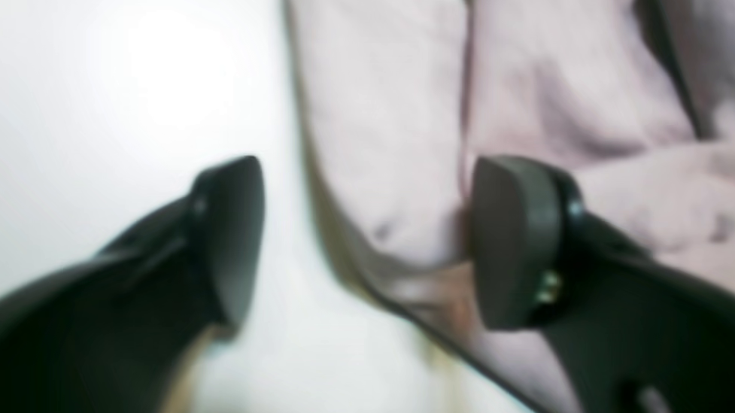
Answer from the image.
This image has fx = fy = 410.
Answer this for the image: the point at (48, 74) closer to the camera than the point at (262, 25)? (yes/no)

Yes

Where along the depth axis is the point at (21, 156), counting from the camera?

10.7 cm

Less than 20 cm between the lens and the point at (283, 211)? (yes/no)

Yes

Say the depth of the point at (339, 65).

14.0 cm

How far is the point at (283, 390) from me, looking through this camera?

12.8 cm

